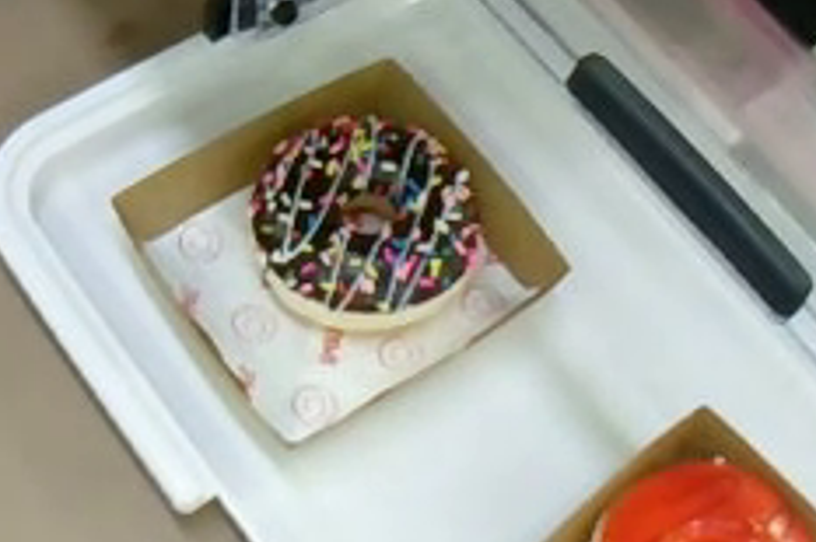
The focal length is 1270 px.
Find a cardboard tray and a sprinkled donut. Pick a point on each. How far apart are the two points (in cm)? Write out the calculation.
Cardboard tray: at (702, 435), depth ~ 49.6 cm
Sprinkled donut: at (365, 208), depth ~ 50.4 cm
Difference in the image plane ~ 16.2 cm
Depth difference = 50.4 - 49.6 = 0.8 cm
Total distance = sqrt(difference in the image plane**2 + depth difference**2) = sqrt(16.2**2 + 0.8**2) = 16.2 cm
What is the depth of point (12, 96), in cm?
53.8
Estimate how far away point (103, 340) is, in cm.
47.0
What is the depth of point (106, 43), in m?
0.561
